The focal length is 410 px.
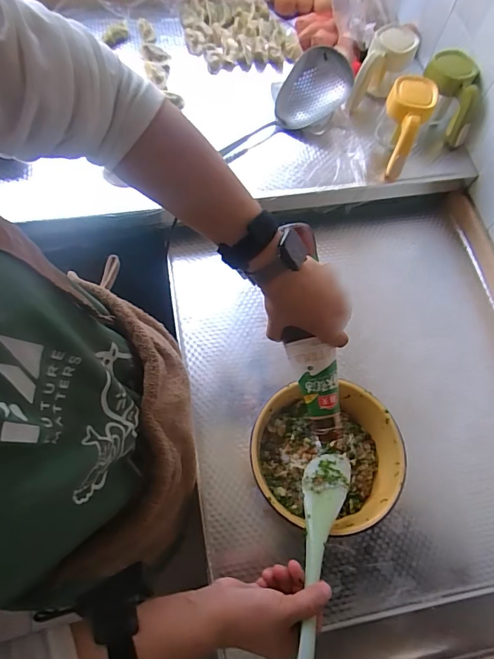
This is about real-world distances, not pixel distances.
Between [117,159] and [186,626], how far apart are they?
0.41 m

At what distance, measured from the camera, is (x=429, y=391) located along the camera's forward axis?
2.244ft

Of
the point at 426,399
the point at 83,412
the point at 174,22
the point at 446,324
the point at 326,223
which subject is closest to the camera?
the point at 83,412

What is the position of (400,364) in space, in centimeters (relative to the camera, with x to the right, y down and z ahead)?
(26.4, 6.7, 70.5)

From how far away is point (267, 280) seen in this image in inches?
17.04

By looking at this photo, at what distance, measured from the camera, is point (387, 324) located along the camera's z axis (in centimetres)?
74.6

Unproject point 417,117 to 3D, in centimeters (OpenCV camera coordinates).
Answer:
(28.4, -34.4, 71.5)

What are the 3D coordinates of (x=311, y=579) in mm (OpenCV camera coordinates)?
(67, 260, 406)

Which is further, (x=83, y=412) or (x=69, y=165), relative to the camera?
(x=69, y=165)

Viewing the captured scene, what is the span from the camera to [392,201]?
0.85 metres

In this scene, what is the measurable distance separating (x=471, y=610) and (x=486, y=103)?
0.90 meters

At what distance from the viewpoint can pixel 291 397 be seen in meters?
0.60

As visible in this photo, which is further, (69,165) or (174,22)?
(174,22)

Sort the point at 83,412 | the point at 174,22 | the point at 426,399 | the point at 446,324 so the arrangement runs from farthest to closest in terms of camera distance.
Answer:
the point at 174,22 > the point at 446,324 > the point at 426,399 > the point at 83,412

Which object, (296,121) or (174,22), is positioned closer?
(296,121)

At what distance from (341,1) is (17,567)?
3.906 ft

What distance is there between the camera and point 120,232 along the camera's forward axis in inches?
30.38

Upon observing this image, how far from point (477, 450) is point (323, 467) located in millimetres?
298

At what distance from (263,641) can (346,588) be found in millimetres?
243

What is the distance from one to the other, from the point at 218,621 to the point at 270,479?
0.709 feet

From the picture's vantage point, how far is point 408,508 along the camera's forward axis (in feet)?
2.00

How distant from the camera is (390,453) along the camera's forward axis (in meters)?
0.56

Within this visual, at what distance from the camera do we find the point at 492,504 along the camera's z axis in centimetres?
62.5
